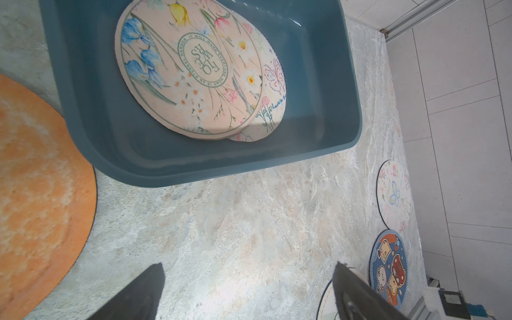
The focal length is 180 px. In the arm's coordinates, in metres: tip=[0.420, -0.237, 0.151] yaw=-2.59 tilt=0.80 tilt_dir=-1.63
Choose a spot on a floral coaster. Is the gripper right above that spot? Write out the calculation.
Floral coaster: pixel (191, 72)
Going straight down, the gripper lands at: (193, 227)
Gap right in the picture ≈ -0.015 m
Gap up in the picture ≈ 0.167 m
Picture right, in the arm's axes = (cos(yaw), sin(yaw)) = (cos(-2.59), sin(-2.59)) = (-0.852, -0.524)
Picture up, in the arm's axes = (-sin(yaw), cos(yaw)) = (0.524, -0.852)
Move = gap right × picture right + gap up × picture up = -0.015 × (-0.852, -0.524) + 0.167 × (0.524, -0.852) = (0.100, -0.134) m
Target = tip + move = (0.420, -0.237) + (0.100, -0.134) = (0.520, -0.371) m
Length of the move = √(0.100² + (-0.134)²) = 0.167 m
Lined up (within 0.02 m)? 0.167 ≥ 0.02, so no
